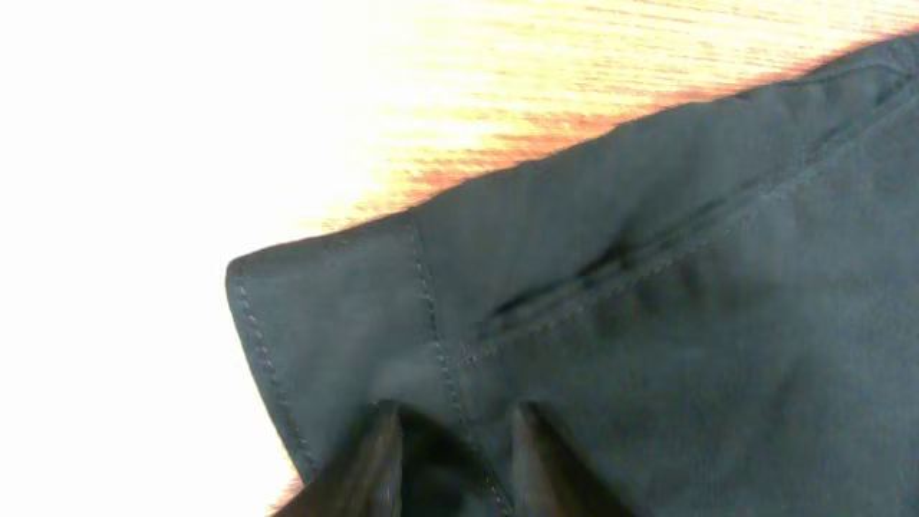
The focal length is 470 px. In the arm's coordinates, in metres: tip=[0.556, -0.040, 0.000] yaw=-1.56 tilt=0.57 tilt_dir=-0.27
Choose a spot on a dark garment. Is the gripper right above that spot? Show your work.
Dark garment: at (655, 282)
Going straight down, the gripper lands at: (451, 418)
Error right in the picture ≈ 0.049 m
Error up in the picture ≈ 0.030 m
Picture right, in the arm's axes = (cos(yaw), sin(yaw)) = (cos(-1.56), sin(-1.56)) = (0.011, -1.000)
Picture up, in the arm's axes = (-sin(yaw), cos(yaw)) = (1.000, 0.011)
Move = error right · picture right + error up · picture up = 0.049 · (0.011, -1.000) + 0.030 · (1.000, 0.011) = (0.031, -0.049) m
Goal = tip + move = (0.556, -0.040) + (0.031, -0.049) = (0.587, -0.089) m
Length of the move = √(0.031² + (-0.049)²) = 0.058 m
Lined up (within 0.02 m)? 0.058 ≥ 0.02, so no
